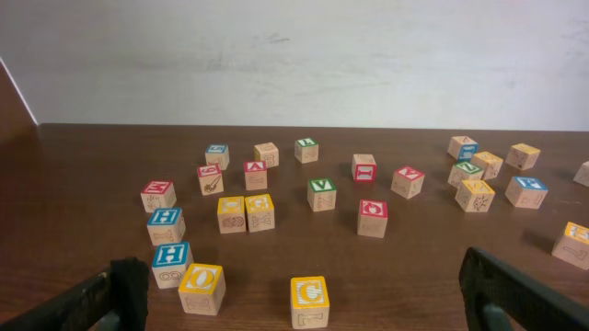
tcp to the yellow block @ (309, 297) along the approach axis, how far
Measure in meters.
0.100
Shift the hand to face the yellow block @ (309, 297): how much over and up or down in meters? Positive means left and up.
-0.012, -0.131
